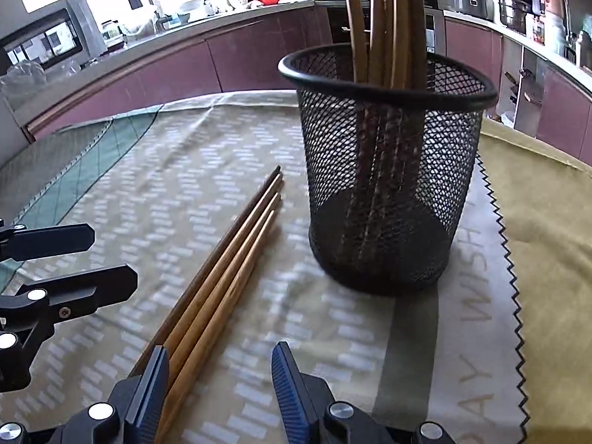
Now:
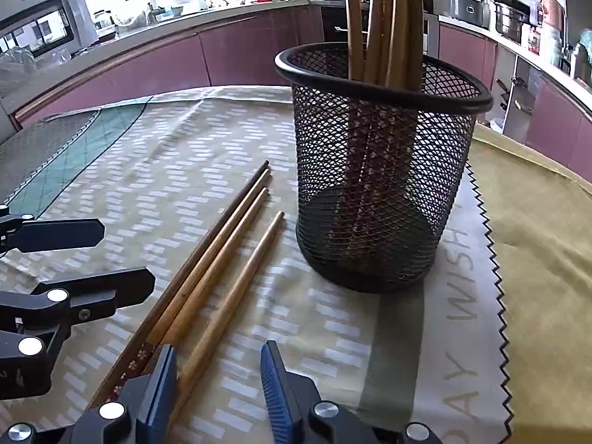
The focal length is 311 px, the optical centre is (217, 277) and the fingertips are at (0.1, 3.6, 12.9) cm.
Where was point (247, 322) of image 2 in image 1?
[261, 329]
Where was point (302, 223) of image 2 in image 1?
[314, 228]
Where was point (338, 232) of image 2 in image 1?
[350, 236]
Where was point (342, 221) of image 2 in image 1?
[353, 225]
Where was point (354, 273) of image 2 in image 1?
[367, 277]
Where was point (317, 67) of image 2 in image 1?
[322, 70]
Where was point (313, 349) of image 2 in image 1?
[326, 354]
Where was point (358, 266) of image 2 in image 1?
[371, 269]
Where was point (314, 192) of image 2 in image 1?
[325, 196]
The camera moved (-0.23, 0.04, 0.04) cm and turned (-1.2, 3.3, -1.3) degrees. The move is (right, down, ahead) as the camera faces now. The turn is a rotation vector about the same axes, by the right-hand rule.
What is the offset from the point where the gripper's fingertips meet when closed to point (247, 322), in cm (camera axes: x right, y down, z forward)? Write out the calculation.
Same point in image 1: (261, 329)
Lens distortion: small
Corrected for the turn = (261, 329) rotated by (1.2, -3.3, 1.3) degrees = (242, 323)
Parallax in x = 242 − 247 = -5 px, too small to triangulate
Depth ≈ 13.9 cm
Right of the camera = (x − centre x) × depth / focal length = (247 − 217) × 13.9 / 311 = 1.3 cm
Down from the camera = (y − centre y) × depth / focal length = (322 − 277) × 13.9 / 311 = 2.0 cm
Offset = (right, down, depth) − fingertips = (1.3, 2.0, 13.9) − (0.1, 3.6, 12.9) = (1.2, -1.6, 1.0) cm
Between the fingers? maybe
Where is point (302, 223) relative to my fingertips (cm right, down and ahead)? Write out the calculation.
Same point in image 1: (314, 228)
Lens distortion: small
Corrected for the turn = (314, 228) rotated by (1.2, -3.3, 1.3) degrees = (296, 224)
Parallax in x = 296 − 302 = -6 px, too small to triangulate
Depth ≈ 14.9 cm
Right of the camera = (x − centre x) × depth / focal length = (302 − 217) × 14.9 / 311 = 4.1 cm
Down from the camera = (y − centre y) × depth / focal length = (223 − 277) × 14.9 / 311 = -2.6 cm
Offset = (right, down, depth) − fingertips = (4.1, -2.6, 14.9) − (0.1, 3.6, 12.9) = (4.0, -6.2, 2.0) cm
Between the fingers? no
